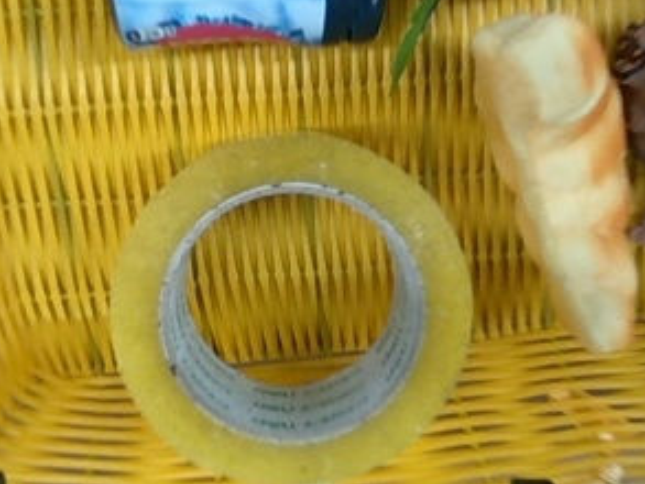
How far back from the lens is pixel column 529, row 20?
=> 23.0 cm
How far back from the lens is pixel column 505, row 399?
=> 32.0 cm
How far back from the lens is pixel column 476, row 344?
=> 33.3 cm
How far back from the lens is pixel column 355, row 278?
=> 32.3 cm
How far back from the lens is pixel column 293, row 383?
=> 32.0 cm
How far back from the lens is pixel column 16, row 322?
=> 31.7 cm
